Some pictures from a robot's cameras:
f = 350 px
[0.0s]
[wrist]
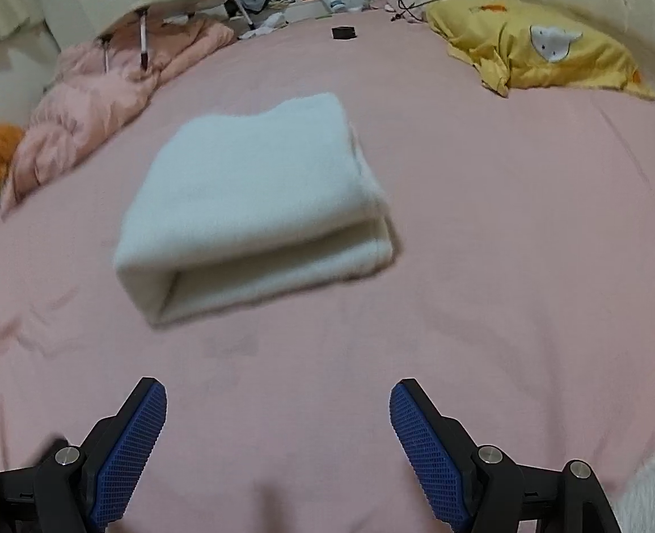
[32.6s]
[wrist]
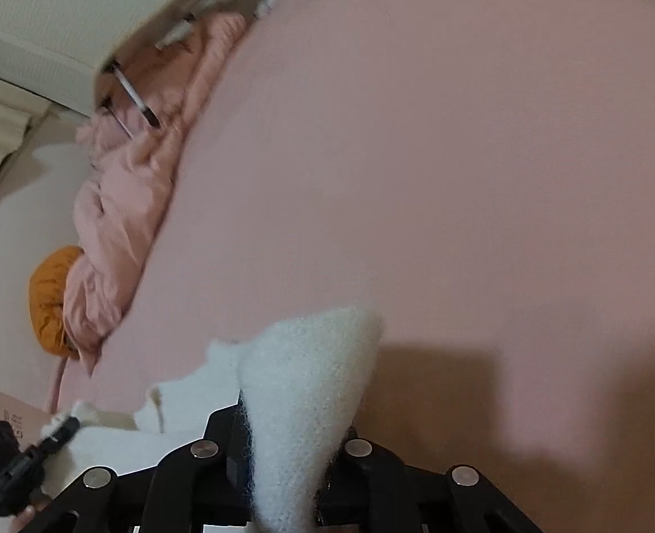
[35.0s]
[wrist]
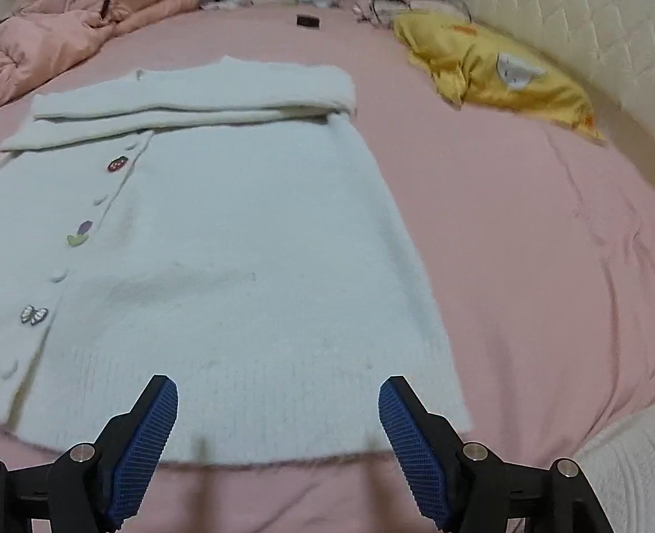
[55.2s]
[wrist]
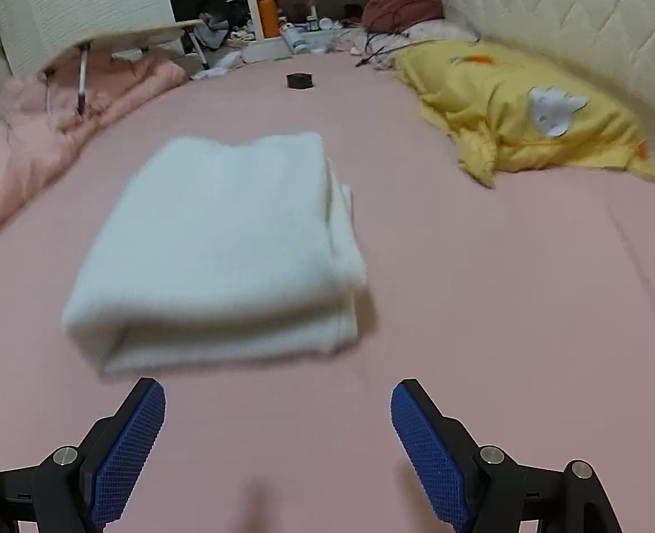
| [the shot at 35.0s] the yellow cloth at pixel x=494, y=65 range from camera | 47.7 cm |
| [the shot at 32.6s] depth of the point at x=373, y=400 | 16.0 cm |
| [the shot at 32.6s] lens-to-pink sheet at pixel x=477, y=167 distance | 17.0 cm |
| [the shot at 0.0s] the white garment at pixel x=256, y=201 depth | 24.0 cm |
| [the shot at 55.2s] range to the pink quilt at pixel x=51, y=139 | 58.4 cm |
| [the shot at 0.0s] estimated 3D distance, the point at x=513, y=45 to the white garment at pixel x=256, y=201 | 51.7 cm |
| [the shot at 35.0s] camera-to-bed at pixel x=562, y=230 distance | 30.6 cm |
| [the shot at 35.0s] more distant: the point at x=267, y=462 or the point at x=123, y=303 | the point at x=123, y=303 |
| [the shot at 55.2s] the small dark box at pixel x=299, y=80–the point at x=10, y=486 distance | 91.2 cm |
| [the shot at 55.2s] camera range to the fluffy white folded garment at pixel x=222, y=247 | 23.3 cm |
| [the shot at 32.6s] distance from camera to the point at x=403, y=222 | 19.4 cm |
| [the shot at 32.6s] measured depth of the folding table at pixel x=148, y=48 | 82.7 cm |
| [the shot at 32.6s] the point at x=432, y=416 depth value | 13.6 cm |
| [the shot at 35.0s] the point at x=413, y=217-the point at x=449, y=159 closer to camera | the point at x=413, y=217 |
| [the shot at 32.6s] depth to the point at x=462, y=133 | 18.5 cm |
